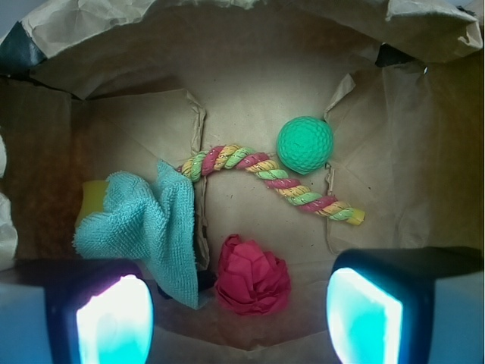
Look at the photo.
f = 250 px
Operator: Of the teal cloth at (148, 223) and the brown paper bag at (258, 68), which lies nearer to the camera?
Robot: the teal cloth
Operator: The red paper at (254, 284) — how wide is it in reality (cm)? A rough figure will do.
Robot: ~6 cm
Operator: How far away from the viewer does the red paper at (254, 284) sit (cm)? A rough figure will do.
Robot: ~18 cm
